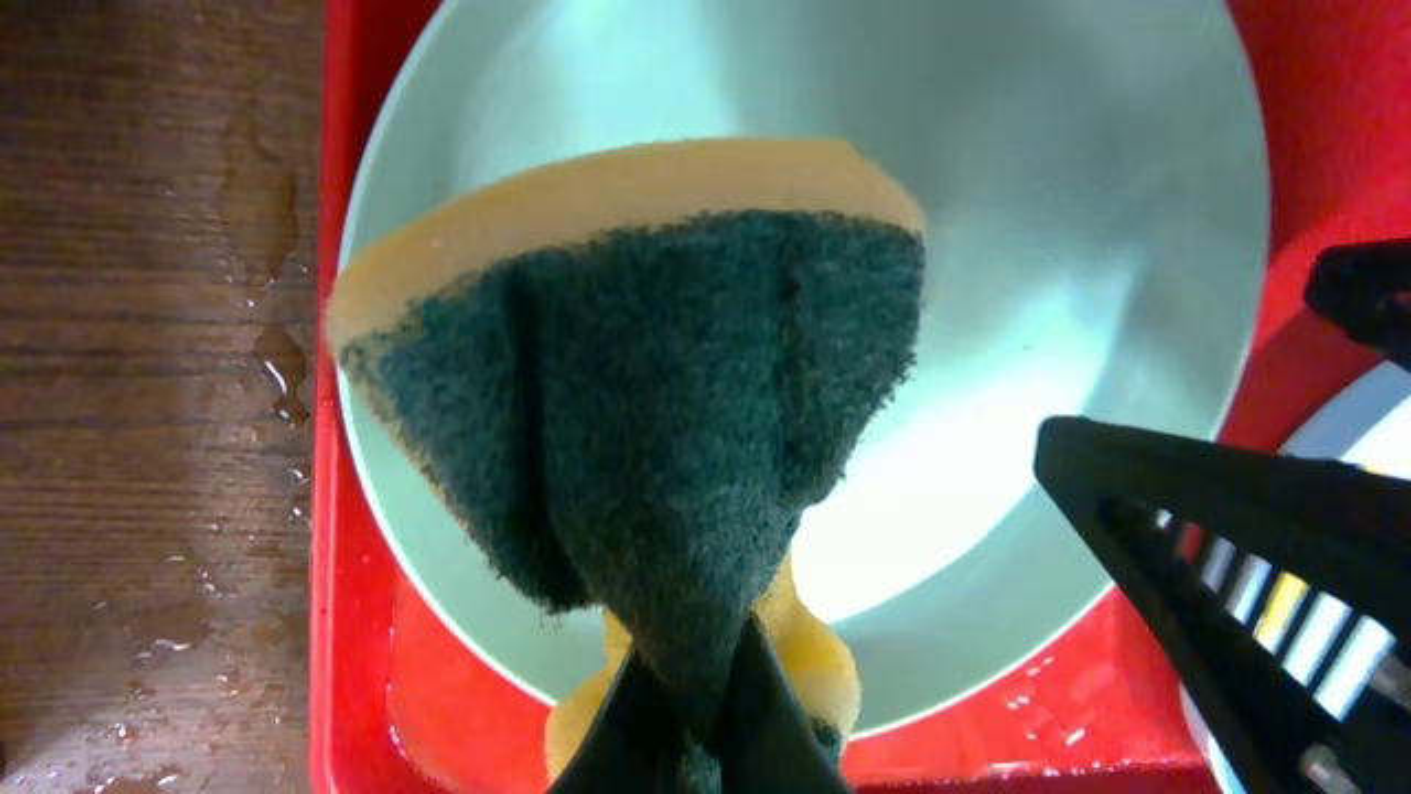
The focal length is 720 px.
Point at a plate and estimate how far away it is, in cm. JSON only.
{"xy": [1054, 113], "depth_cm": 15.3}
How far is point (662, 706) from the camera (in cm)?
7.6
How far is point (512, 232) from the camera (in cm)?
6.5
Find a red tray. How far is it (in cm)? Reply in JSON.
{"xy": [424, 726], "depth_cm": 16.9}
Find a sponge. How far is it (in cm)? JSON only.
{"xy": [625, 334], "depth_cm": 6.4}
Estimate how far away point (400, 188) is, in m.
0.123
